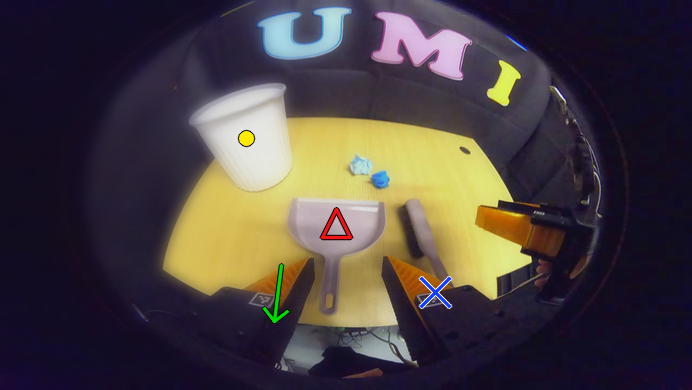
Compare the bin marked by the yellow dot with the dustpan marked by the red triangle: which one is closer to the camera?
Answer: the bin
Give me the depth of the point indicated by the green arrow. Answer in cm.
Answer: Close to 6.0 cm.
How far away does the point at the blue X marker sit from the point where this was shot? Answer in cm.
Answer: Roughly 7.6 cm.
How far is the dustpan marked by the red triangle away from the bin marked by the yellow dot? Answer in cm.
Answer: About 26.6 cm, straight-line.
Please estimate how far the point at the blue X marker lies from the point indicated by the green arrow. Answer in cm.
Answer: 8.9 cm
